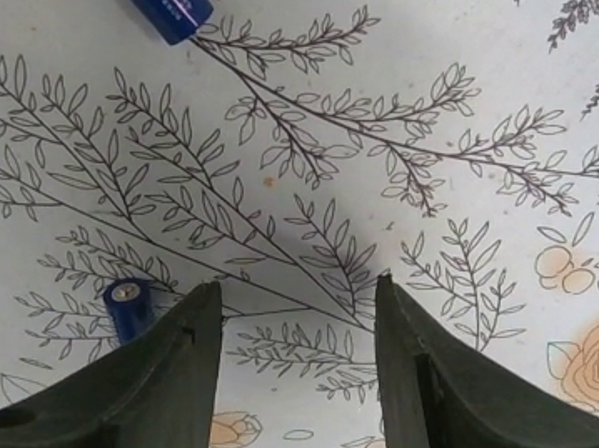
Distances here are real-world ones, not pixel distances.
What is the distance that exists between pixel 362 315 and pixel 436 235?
28 millimetres

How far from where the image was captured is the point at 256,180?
0.138 m

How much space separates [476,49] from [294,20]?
36 mm

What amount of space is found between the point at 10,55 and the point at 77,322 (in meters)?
0.065

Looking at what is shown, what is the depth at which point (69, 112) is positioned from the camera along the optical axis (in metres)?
0.126

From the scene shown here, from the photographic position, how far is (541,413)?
3.02 inches

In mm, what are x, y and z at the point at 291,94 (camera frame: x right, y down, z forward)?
(-2, -25, 128)

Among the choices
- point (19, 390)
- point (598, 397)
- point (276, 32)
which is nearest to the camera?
point (276, 32)

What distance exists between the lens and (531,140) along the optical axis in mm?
138

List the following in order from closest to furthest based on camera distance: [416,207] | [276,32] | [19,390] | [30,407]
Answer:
[30,407]
[276,32]
[416,207]
[19,390]

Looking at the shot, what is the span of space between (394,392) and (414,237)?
1.68 inches

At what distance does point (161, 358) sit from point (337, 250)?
6.2 centimetres

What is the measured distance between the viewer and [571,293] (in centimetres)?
16.4

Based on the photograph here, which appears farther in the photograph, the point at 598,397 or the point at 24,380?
the point at 598,397

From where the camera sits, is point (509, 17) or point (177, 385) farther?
point (509, 17)

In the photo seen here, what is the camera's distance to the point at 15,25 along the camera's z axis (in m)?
0.116

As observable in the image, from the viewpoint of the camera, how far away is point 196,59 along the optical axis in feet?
0.400

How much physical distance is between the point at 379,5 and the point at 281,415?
0.113 meters

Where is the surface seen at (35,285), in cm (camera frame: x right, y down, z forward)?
(-6.0, 1.4, 14.9)

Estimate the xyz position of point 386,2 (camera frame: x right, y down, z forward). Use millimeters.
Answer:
(16, -41, 119)

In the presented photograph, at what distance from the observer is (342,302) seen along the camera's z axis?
159mm

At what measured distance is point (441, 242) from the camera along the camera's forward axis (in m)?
0.151

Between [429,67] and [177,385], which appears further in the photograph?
[429,67]
